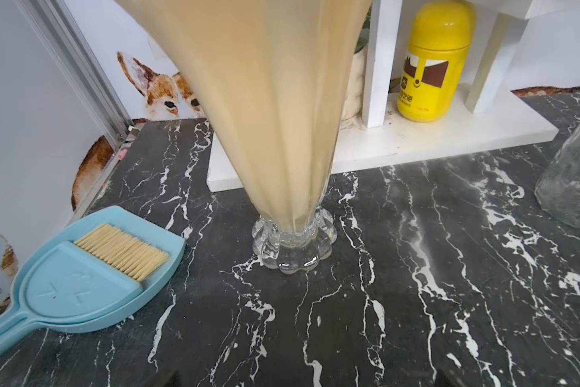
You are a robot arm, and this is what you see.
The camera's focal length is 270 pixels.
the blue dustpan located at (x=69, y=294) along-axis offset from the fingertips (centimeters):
12.8
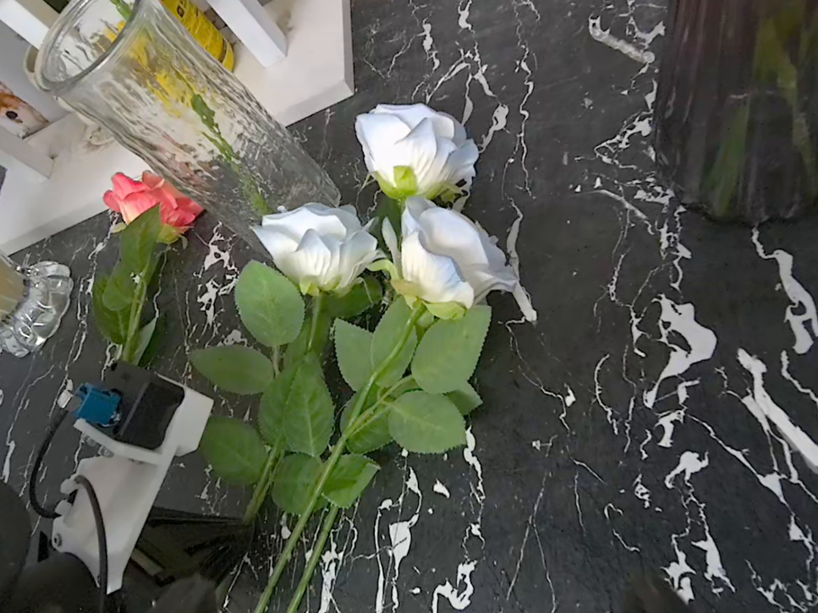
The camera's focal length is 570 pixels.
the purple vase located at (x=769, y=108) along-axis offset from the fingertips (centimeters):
18.5
